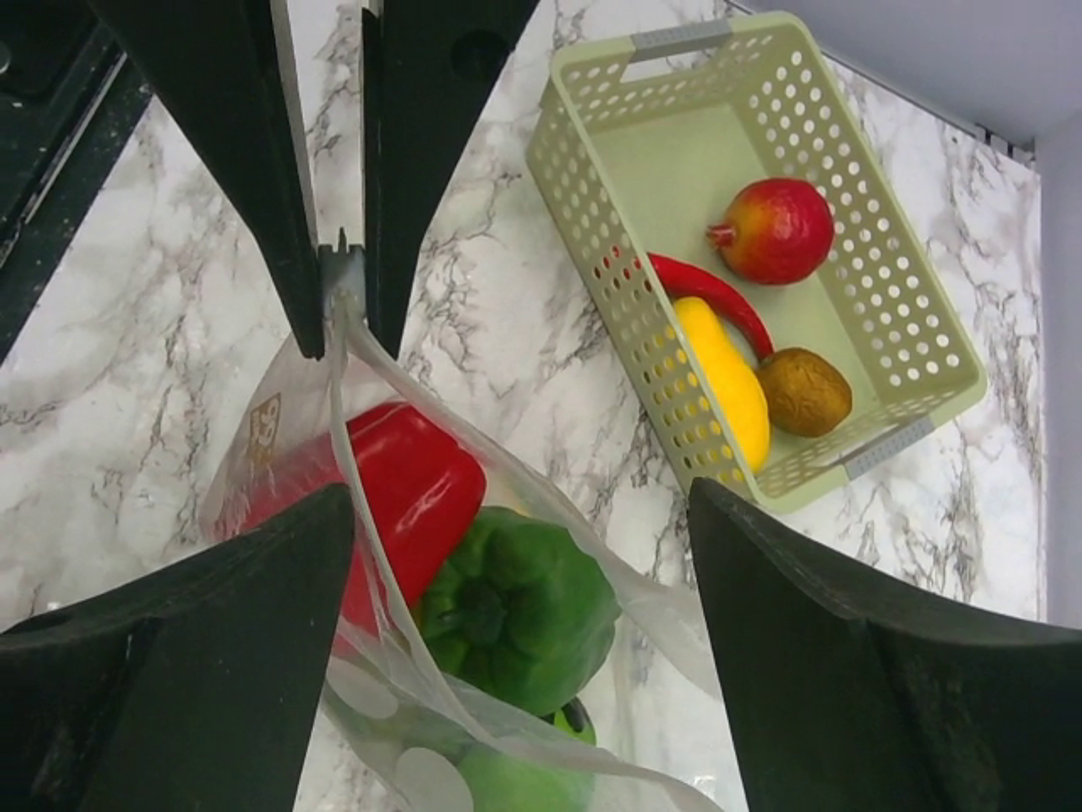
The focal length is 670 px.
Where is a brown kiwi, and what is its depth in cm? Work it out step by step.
Position in the image: (808, 396)
Edge pixels: (767, 359), (835, 427)
Span in the image = √((835 - 767)² + (427 - 359)²) = 96 px
True span ≈ 6.4 cm
Depth = focal length × true span / span in the image = 670 × 6.4 / 96 = 44.7 cm
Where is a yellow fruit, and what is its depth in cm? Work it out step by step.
Position in the image: (731, 379)
Edge pixels: (689, 298), (769, 453)
Span in the image = √((769 - 689)² + (453 - 298)²) = 174 px
True span ≈ 10.8 cm
Depth = focal length × true span / span in the image = 670 × 10.8 / 174 = 41.6 cm
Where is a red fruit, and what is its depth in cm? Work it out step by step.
Position in the image: (775, 232)
Edge pixels: (739, 194), (814, 269)
Span in the image = √((814 - 739)² + (269 - 194)²) = 106 px
True span ≈ 7.1 cm
Depth = focal length × true span / span in the image = 670 × 7.1 / 106 = 44.9 cm
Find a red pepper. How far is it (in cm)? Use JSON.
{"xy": [682, 279], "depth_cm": 44.0}
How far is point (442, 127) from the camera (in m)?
0.097
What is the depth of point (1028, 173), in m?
0.636
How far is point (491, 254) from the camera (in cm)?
43.2
